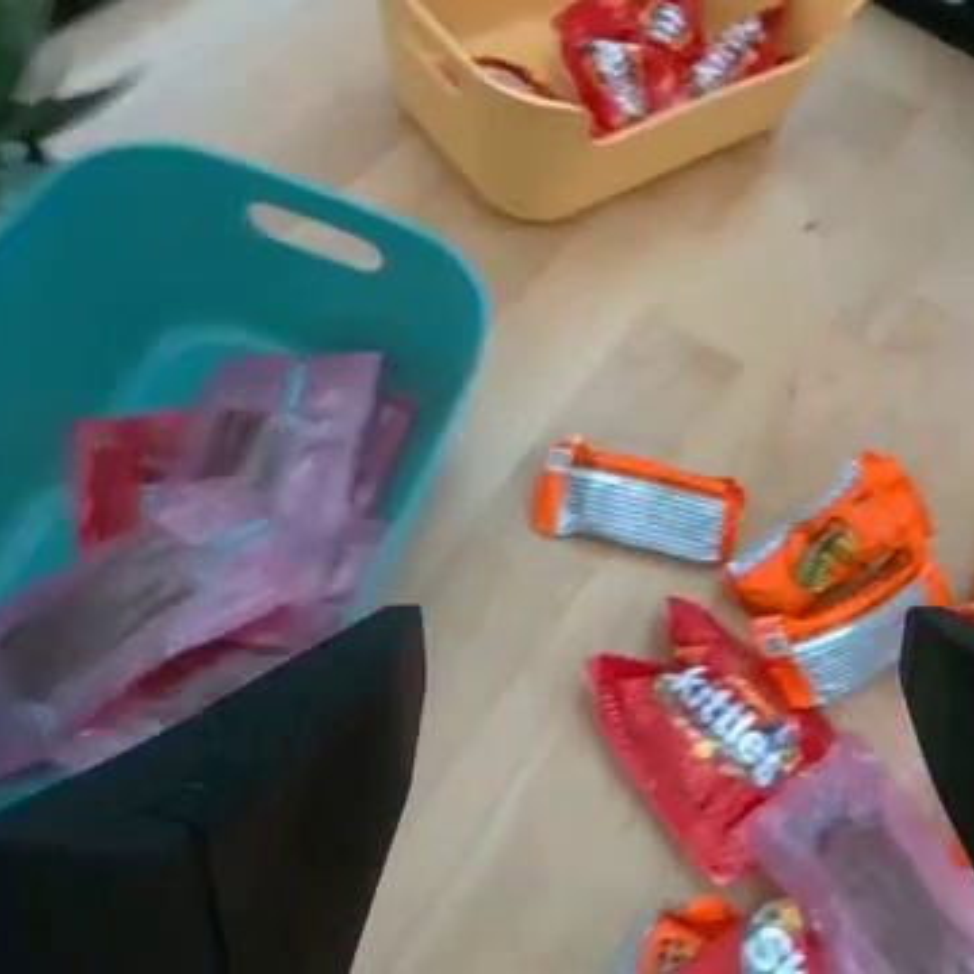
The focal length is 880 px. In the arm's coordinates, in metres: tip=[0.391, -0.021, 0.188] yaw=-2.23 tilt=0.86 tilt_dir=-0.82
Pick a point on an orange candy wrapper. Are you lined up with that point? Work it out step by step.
Orange candy wrapper: pixel (620, 499)
Going straight down, the gripper lands at: (521, 844)
Offset right in the picture ≈ 0.029 m
Offset up in the picture ≈ 0.117 m
Picture right, in the arm's axes = (cos(yaw), sin(yaw)) = (cos(-2.23), sin(-2.23)) = (-0.612, -0.790)
Picture up, in the arm's axes = (-sin(yaw), cos(yaw)) = (0.790, -0.612)
Move = offset right × picture right + offset up × picture up = 0.029 × (-0.612, -0.790) + 0.117 × (0.790, -0.612) = (0.075, -0.095) m
Goal = tip + move = (0.391, -0.021) + (0.075, -0.095) = (0.466, -0.116) m
Length of the move = √(0.075² + (-0.095)²) = 0.121 m
Lined up (within 0.02 m)? 0.121 ≥ 0.02, so no
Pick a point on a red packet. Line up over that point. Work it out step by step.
Red packet: pixel (125, 447)
Going straight down, the gripper lands at: (521, 844)
Offset right in the picture ≈ -0.145 m
Offset up in the picture ≈ 0.123 m
Picture right, in the arm's axes = (cos(yaw), sin(yaw)) = (cos(-2.23), sin(-2.23)) = (-0.612, -0.790)
Picture up, in the arm's axes = (-sin(yaw), cos(yaw)) = (0.790, -0.612)
Move = offset right × picture right + offset up × picture up = -0.145 × (-0.612, -0.790) + 0.123 × (0.790, -0.612) = (0.186, 0.039) m
Goal = tip + move = (0.391, -0.021) + (0.186, 0.039) = (0.577, 0.018) m
Length of the move = √(0.186² + 0.039²) = 0.190 m
Lined up to begin with (within 0.02 m)? 0.190 ≥ 0.02, so no
